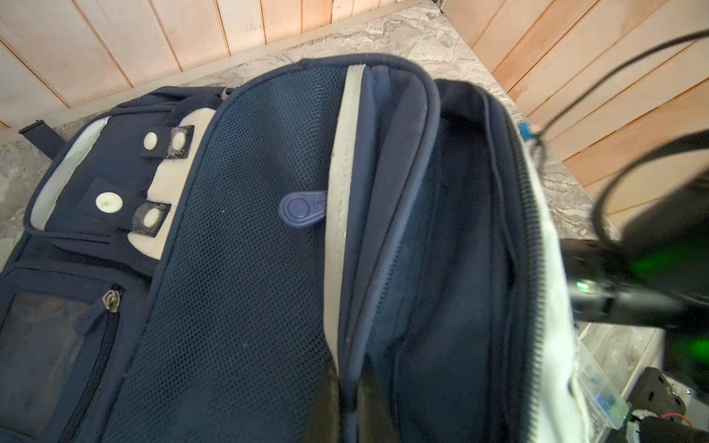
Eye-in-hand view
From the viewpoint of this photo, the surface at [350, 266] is 3.9 inches away.
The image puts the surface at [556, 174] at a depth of 18.4 inches.
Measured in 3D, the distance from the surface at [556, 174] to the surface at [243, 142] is 22.0 inches.
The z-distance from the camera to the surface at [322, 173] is 4.8 inches.
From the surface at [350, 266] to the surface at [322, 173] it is 1.9 inches.
